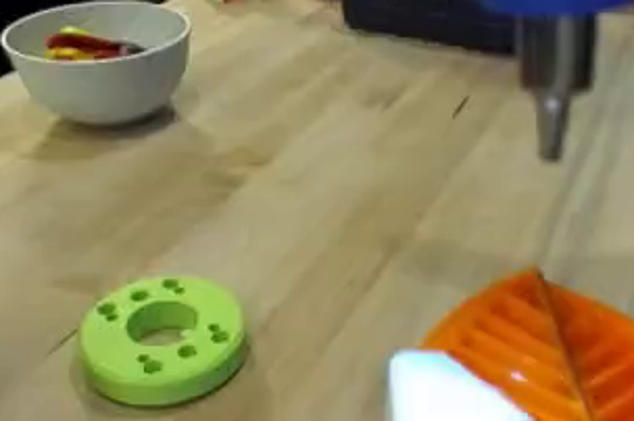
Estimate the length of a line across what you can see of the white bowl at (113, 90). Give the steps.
Actual size: about 13.1 cm
Opposite edges: (13, 63), (186, 63)
Size in pixels = 186 - 13 = 173 px
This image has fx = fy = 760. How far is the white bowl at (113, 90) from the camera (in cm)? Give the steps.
Depth = focal length * actual size / size in pixels = 760 * 13.1 / 173 = 57.5 cm
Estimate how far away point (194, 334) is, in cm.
39.8
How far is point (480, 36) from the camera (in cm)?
79.2
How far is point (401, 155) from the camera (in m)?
0.609
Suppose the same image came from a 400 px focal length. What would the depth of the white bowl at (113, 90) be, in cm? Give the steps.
Depth = focal length * actual size / size in pixels = 400 * 13.1 / 173 = 30.3 cm
